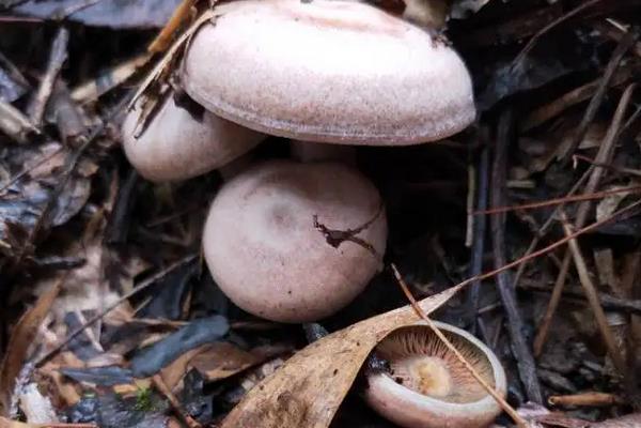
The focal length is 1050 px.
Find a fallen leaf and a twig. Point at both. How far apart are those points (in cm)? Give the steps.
Fallen leaf: pixel (223, 361), depth ≈ 24.7 cm
Twig: pixel (501, 260), depth ≈ 25.4 cm
Difference in the image plane ≈ 7.0 cm
Depth difference = 25.4 - 24.7 = 0.7 cm
Distance = √(difference in the image plane² + depth difference²) = √(7.0² + 0.7²) = 7.0 cm
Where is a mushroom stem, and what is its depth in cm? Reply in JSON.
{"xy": [322, 152], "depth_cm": 24.7}
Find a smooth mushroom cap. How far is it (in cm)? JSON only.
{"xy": [291, 242], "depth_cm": 23.4}
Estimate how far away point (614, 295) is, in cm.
24.4
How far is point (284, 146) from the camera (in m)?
0.26
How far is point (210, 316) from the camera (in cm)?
26.3
